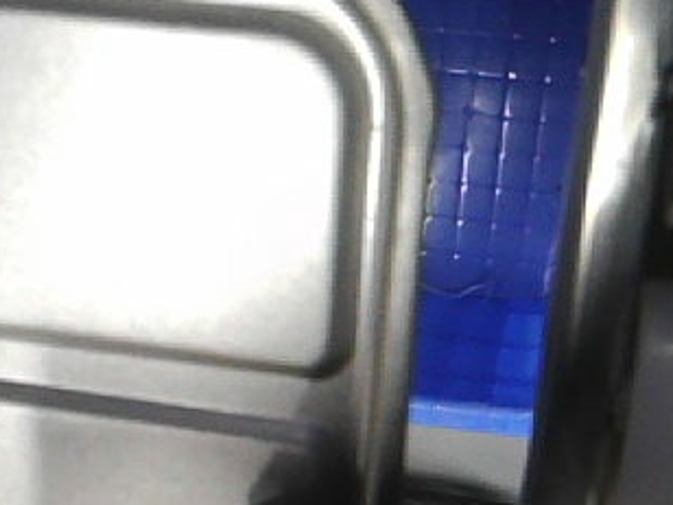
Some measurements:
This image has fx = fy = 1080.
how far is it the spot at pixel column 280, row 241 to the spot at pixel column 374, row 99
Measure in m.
0.017 metres.
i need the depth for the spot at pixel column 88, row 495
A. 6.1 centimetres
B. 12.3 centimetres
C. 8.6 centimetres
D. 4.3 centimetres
B
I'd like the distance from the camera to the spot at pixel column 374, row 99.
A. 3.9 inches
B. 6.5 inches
A
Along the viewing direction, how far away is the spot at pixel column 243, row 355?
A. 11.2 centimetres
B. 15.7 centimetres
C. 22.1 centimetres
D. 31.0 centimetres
A
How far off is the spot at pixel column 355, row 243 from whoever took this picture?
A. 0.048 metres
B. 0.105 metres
B
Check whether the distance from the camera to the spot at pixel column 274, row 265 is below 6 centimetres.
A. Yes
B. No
B
